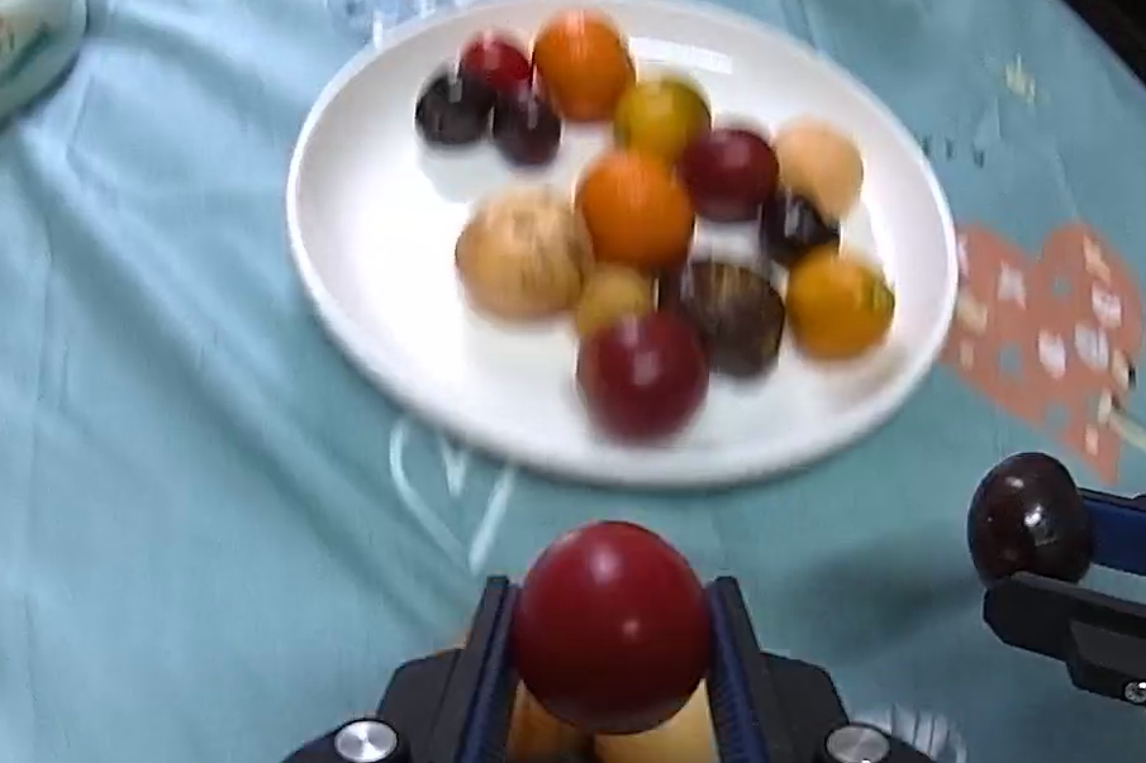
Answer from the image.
Toward the red round fruit at column 610, row 638: must the white oval plate at column 379, row 204 shift left or right in the frame? Right
To bring the white oval plate at column 379, row 204 over to the red round fruit at column 610, row 638, does the robot need to move it down or up in the image? Down
Is the red round fruit at column 610, row 638 too wide for a 60 mm grip? Answer yes or no. No
